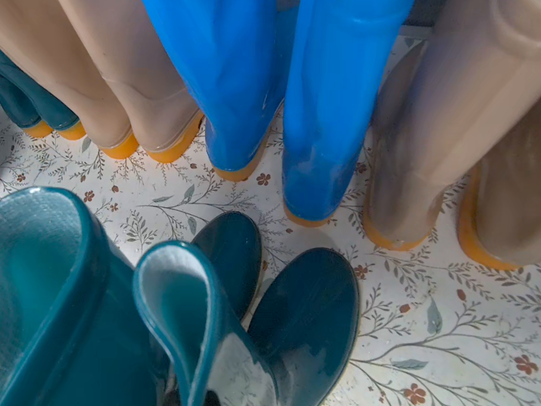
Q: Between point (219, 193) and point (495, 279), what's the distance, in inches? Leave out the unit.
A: 11.1
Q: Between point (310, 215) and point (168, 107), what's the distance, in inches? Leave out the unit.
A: 7.5
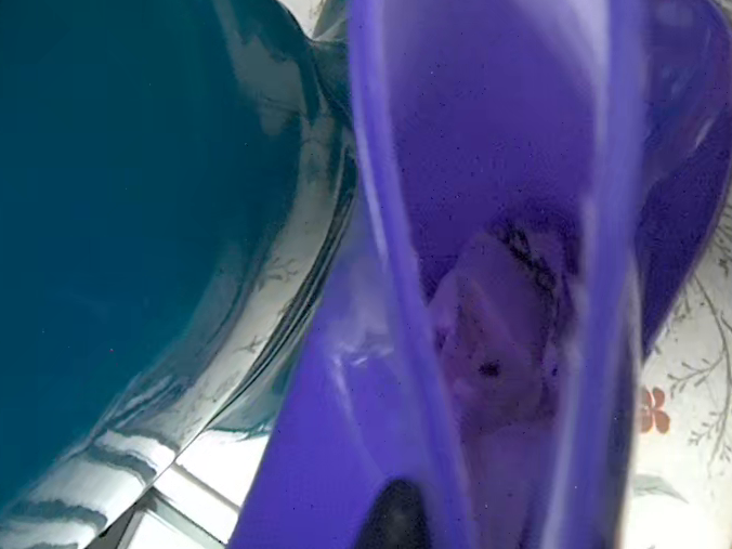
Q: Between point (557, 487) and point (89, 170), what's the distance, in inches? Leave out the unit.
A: 3.3
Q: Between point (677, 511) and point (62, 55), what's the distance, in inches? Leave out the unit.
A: 11.0
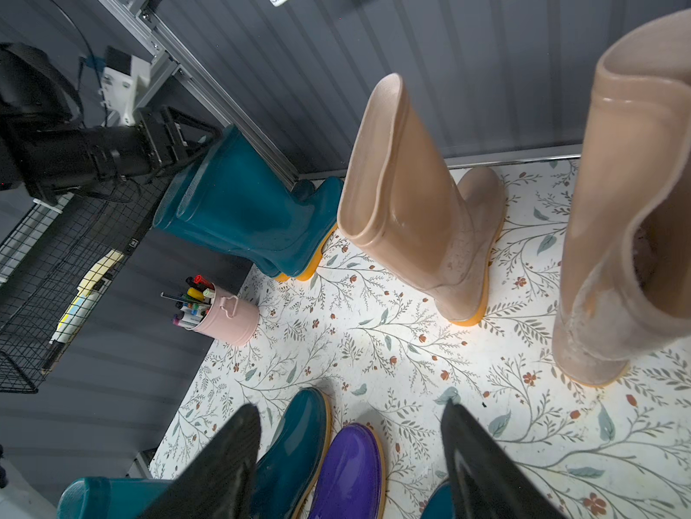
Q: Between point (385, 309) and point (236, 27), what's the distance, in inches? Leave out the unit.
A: 21.0
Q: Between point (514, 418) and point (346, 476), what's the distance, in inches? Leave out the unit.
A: 8.2
